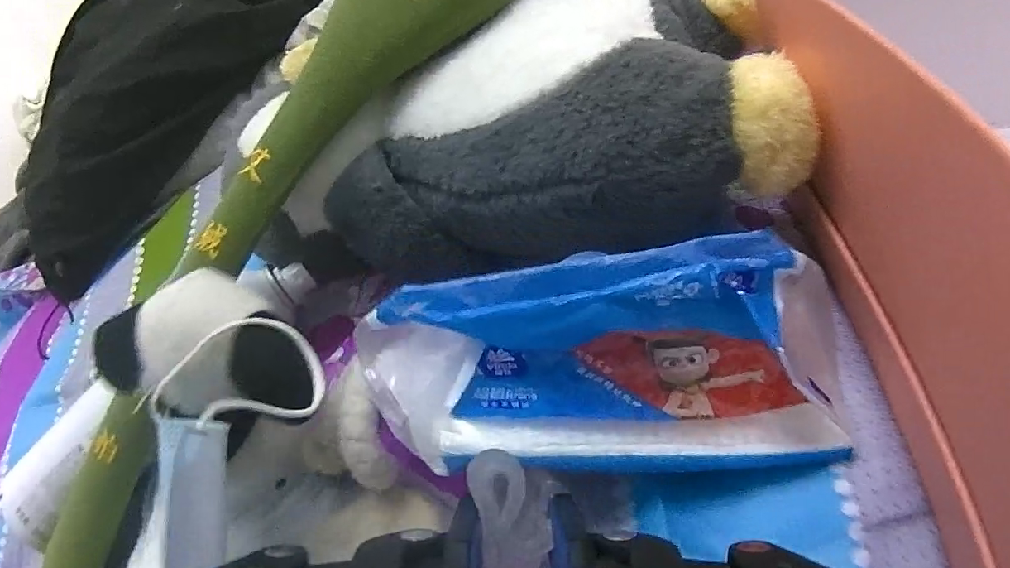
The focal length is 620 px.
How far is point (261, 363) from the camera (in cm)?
19.9
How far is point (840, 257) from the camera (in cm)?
20.1
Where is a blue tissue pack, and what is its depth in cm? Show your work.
Location: (624, 381)
Edge pixels: (587, 254), (611, 471)
Apparent span = sqrt((611 - 587)^2 + (471 - 254)^2) = 218 px
Actual span: about 6.3 cm
Distance from the camera = focal length * actual span / apparent span = 620 * 6.3 / 218 = 17.9 cm
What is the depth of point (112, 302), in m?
0.417
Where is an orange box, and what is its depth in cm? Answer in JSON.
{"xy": [996, 279], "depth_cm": 10.3}
